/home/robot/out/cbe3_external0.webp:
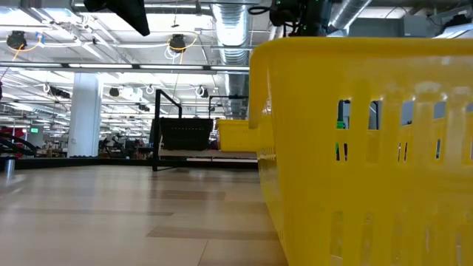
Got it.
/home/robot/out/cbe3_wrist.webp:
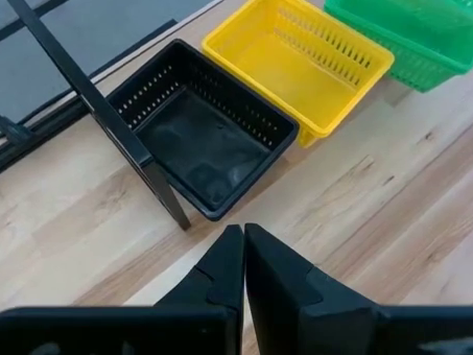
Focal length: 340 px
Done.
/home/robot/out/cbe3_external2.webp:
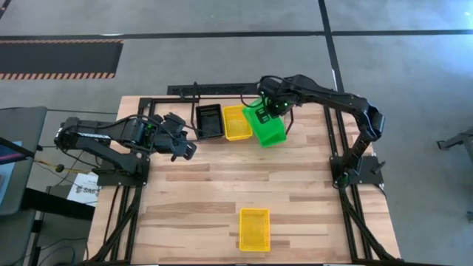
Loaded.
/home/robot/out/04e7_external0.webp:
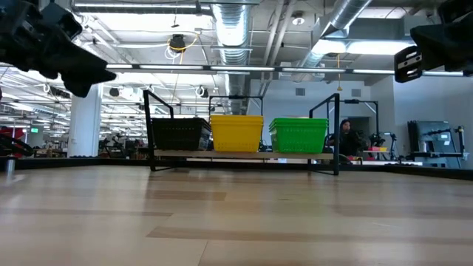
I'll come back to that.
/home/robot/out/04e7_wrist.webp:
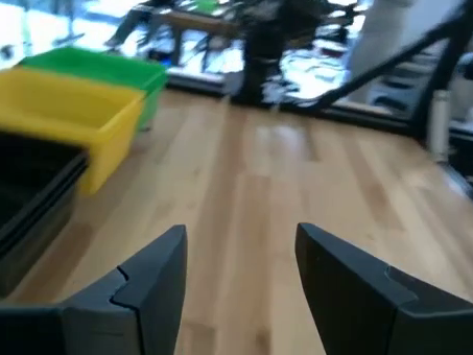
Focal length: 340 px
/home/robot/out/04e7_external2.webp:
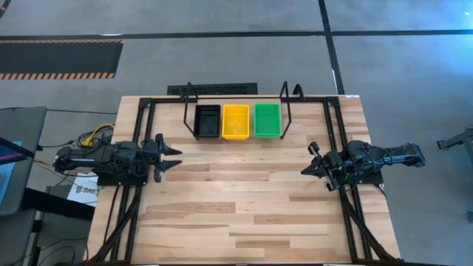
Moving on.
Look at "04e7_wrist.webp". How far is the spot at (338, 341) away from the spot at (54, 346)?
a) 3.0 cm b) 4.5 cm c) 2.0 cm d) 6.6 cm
d
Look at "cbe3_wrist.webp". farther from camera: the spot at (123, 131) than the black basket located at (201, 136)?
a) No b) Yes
a
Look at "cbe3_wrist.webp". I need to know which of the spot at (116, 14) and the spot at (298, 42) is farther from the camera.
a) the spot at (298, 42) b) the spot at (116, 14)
b
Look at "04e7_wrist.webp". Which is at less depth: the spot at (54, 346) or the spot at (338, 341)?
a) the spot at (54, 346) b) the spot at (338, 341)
a
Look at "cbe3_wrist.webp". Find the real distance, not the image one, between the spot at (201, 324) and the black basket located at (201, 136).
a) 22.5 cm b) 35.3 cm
b
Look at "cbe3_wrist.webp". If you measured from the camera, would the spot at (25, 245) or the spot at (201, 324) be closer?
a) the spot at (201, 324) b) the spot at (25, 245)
a
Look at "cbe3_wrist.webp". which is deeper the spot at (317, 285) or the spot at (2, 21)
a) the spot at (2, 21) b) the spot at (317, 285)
a
